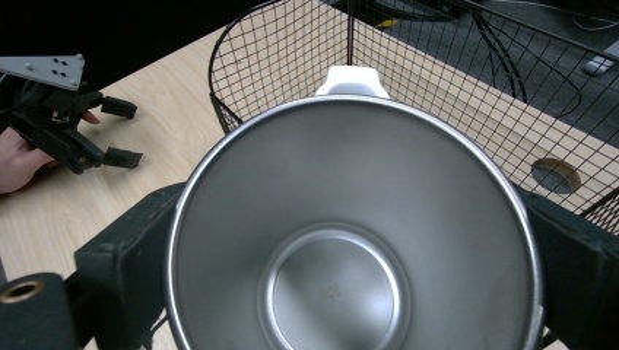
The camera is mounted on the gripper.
Where in the image can you see a bowl? If it isn't there, say "missing". Answer: (343,241)
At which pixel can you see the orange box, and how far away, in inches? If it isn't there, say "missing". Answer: missing
